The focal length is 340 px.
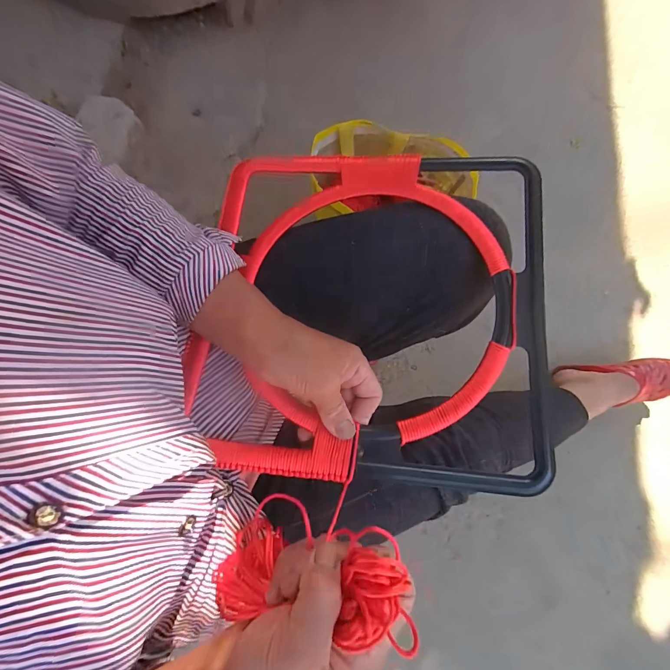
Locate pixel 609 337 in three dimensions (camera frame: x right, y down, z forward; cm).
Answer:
(62.2, 0.6, 77.6)

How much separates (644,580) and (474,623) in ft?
1.16

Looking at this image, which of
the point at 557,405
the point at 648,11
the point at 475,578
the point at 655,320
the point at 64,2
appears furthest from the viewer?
the point at 648,11

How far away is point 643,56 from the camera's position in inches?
50.60

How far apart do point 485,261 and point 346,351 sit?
16.6cm

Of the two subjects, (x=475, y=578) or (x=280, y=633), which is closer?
(x=280, y=633)

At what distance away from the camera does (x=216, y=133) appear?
0.90 metres

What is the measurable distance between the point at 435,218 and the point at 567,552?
75.0 cm

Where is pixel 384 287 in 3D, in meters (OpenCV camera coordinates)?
(0.051, -0.050, 0.357)

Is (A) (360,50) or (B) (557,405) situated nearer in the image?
(B) (557,405)

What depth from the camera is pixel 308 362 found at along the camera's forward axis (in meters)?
0.27

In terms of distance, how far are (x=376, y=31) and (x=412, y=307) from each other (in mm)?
1272

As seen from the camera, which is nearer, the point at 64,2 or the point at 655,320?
the point at 655,320

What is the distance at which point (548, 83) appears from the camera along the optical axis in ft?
4.05

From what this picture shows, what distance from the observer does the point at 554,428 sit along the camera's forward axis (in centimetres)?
56.6

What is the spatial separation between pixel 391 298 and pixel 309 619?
0.27m

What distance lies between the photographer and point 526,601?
2.153 ft

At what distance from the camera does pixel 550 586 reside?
66.7cm

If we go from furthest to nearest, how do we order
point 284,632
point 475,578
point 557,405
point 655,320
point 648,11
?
1. point 648,11
2. point 655,320
3. point 475,578
4. point 557,405
5. point 284,632

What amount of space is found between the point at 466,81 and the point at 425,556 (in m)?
1.53

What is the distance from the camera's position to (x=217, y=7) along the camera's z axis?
3.155 feet

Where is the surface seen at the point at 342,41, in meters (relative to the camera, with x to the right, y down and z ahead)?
(0.024, -0.976, 1.138)

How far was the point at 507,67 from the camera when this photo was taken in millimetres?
1240
